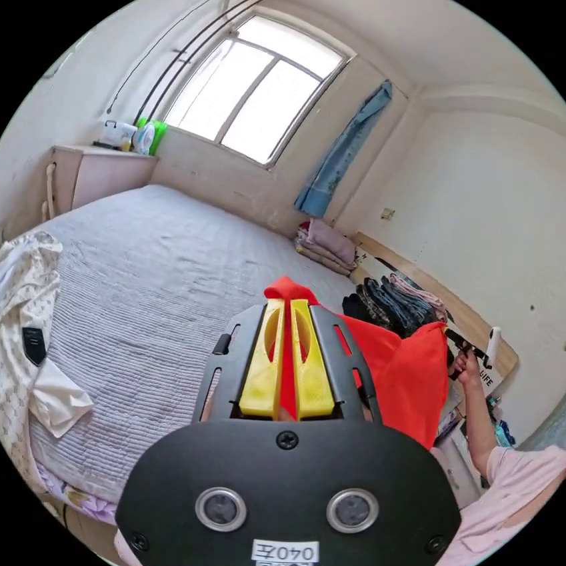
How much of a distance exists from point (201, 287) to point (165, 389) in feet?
1.465

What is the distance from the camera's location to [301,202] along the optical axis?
2198 mm

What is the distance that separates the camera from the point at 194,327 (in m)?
0.516

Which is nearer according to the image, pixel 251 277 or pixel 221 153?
pixel 251 277

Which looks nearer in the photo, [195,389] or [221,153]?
[195,389]

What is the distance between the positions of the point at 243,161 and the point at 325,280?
1634 millimetres

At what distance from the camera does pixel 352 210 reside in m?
2.382

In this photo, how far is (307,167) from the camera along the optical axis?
2.060 m

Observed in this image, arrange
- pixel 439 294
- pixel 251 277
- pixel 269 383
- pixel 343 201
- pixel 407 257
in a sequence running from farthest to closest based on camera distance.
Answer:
pixel 343 201 → pixel 407 257 → pixel 439 294 → pixel 251 277 → pixel 269 383

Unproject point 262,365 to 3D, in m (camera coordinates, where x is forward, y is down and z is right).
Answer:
(0.075, 0.035, -0.009)

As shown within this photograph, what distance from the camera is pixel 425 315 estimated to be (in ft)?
2.671

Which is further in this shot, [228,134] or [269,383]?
[228,134]

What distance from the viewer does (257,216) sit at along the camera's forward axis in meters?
2.247

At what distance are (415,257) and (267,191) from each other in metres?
1.824

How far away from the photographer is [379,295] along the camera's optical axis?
108.2 centimetres

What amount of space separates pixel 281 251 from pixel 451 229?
5.642ft

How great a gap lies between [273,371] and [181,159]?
2484mm

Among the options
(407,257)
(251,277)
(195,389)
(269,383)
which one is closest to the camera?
(269,383)

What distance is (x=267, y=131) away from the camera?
1865 millimetres

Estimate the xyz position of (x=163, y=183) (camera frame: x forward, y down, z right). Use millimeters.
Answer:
(1784, -1165, -1397)

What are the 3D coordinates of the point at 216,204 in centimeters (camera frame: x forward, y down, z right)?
(206.3, -93.4, -79.4)

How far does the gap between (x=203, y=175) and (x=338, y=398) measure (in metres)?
2.413

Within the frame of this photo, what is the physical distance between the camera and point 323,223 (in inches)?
87.54
